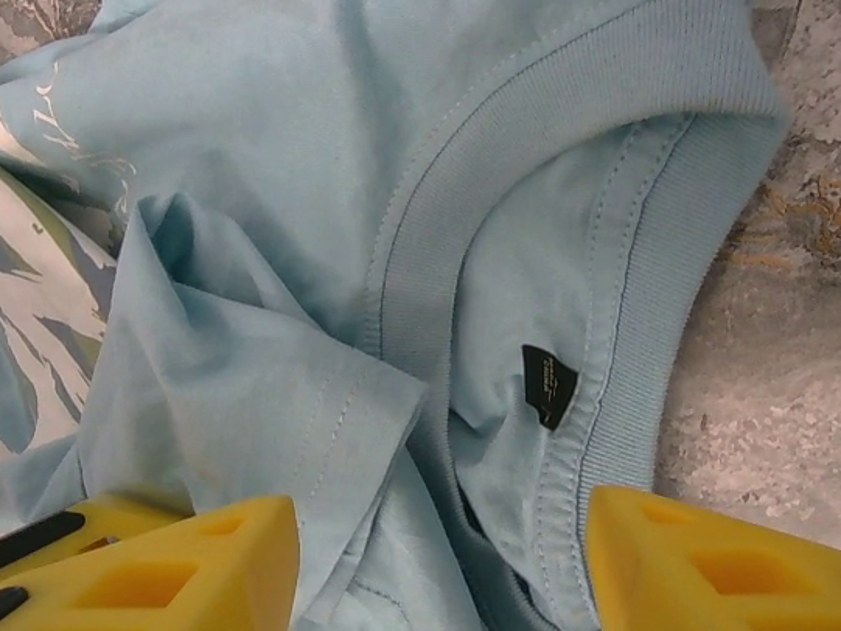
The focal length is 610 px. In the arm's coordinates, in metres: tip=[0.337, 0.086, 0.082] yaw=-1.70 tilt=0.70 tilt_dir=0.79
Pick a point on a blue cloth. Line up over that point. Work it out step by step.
Blue cloth: at (389, 149)
Where the gripper would land: (578, 432)
Error right in the image ≈ -0.043 m
Error up in the image ≈ 0.068 m
Image right, in the arm's axes = (cos(yaw), sin(yaw)) = (cos(-1.70), sin(-1.70)) = (-0.129, -0.992)
Image up, in the arm's axes = (-sin(yaw), cos(yaw)) = (0.992, -0.129)
Move = error right · image right + error up · image up = -0.043 · (-0.129, -0.992) + 0.068 · (0.992, -0.129) = (0.073, 0.034) m
New position = tip + move = (0.337, 0.086) + (0.073, 0.034) = (0.410, 0.120) m
Length of the move = √(0.073² + 0.034²) = 0.081 m
Lined up already (within 0.02 m)? 0.081 ≥ 0.02, so no
